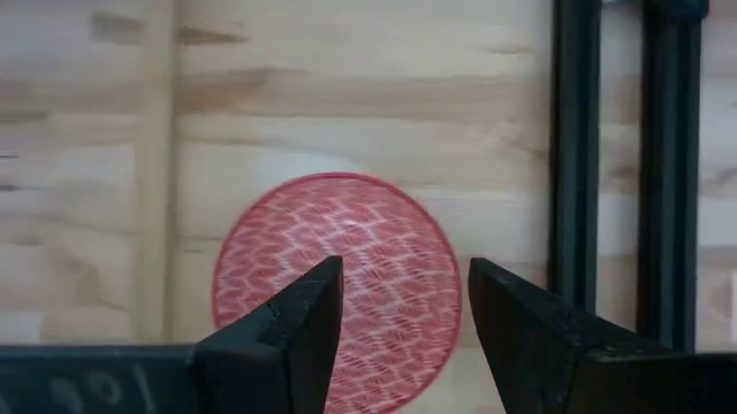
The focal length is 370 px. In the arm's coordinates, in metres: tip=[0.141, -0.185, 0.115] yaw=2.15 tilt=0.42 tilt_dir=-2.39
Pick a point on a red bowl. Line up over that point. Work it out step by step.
Red bowl: at (389, 230)
Going straight down, the gripper lands at: (405, 249)
Offset right in the picture ≈ -0.010 m
Offset up in the picture ≈ 0.012 m
Picture right, in the arm's axes = (cos(yaw), sin(yaw)) = (cos(2.15), sin(2.15)) = (-0.547, 0.837)
Picture up, in the arm's axes = (-sin(yaw), cos(yaw)) = (-0.837, -0.547)
Move = offset right · picture right + offset up · picture up = -0.010 · (-0.547, 0.837) + 0.012 · (-0.837, -0.547) = (-0.005, -0.015) m
New position = tip + move = (0.141, -0.185) + (-0.005, -0.015) = (0.136, -0.200) m
Length of the move = √((-0.005)² + (-0.015)²) = 0.016 m
Lined up already (within 0.02 m)? 0.016 < 0.02, so yes
